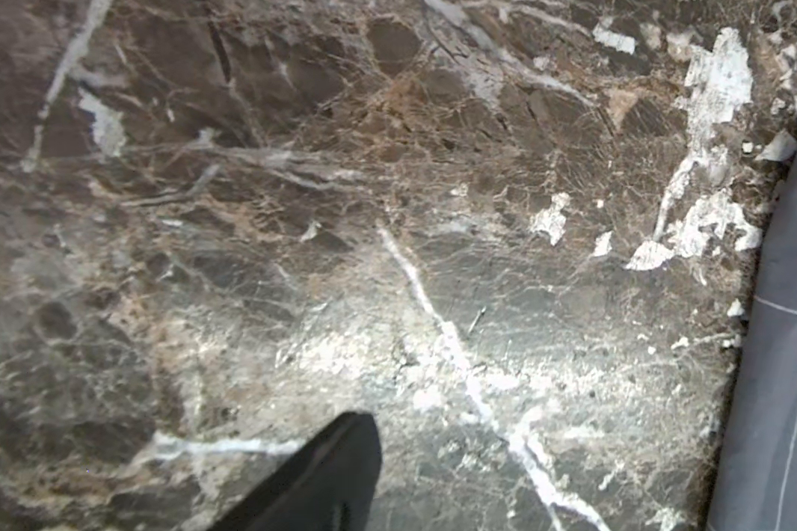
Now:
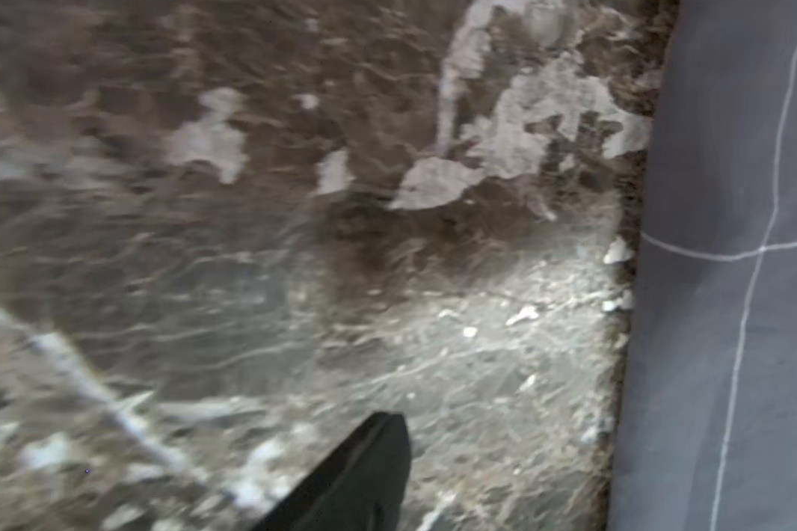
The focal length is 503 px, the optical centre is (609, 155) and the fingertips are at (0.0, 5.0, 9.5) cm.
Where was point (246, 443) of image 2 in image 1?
[523, 408]
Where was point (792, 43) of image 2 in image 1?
out of view
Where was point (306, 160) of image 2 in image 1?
[591, 236]
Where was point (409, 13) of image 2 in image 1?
[654, 161]
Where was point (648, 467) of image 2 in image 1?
[751, 448]
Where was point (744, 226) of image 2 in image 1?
out of view
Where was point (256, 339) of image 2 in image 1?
[544, 340]
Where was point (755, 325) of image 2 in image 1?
out of view
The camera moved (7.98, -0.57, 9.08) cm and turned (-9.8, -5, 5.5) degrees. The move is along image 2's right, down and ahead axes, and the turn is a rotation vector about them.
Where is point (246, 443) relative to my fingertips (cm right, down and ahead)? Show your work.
In image 1: (523, 408)
Lens distortion: small
Corrected for the turn = (523, 408) rotated by (9.8, 5, -5.5) degrees = (591, 311)
Disparity in x = 591 - 246 = 345 px
Pixels from centre = 591 - 609 = -18 px
Depth = (focal length * move right - pixels from centre * move ahead) / disparity = (503 * 7.98 - (-18) * 9.08) / 345 = (4013.94 - (-163.44)) / 345 = 4177.38 / 345 = 12.1 cm
Right of the camera: about -8.8 cm
Down from the camera: about 6.5 cm
Offset = (right, down, depth) - fingertips = (-8.8, 6.5, 12.1) - (0.0, 5.0, 9.5) = (-8.8, 1.5, 2.6) cm
Would the fingertips close on that exact spot? no
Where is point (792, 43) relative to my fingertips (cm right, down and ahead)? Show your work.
In image 1: out of view, so can't triangulate
Depth by eye: about 11.6 cm
Right of the camera: about 4.2 cm
Down from the camera: about -2.4 cm
Offset = (right, down, depth) - fingertips = (4.2, -2.4, 11.6) - (0.0, 5.0, 9.5) = (4.2, -7.4, 2.1) cm
Would the fingertips close on that exact spot? no
